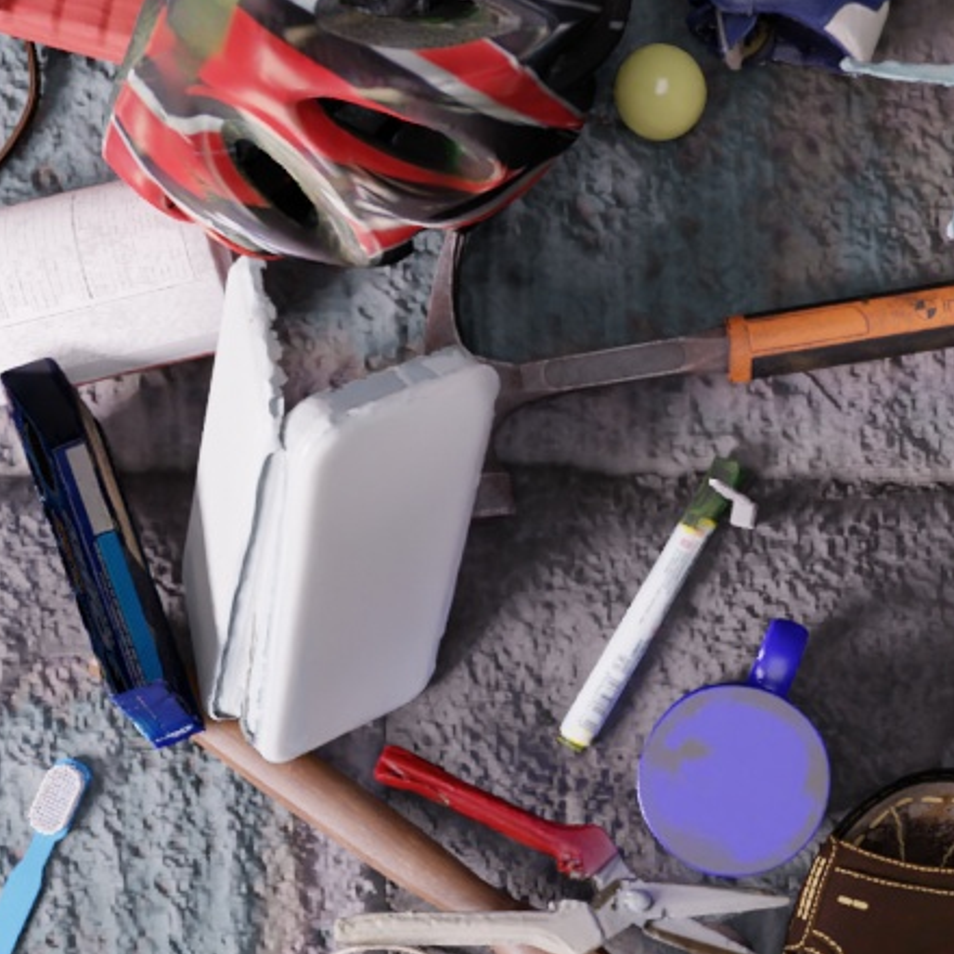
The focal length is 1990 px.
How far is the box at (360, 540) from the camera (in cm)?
80.2
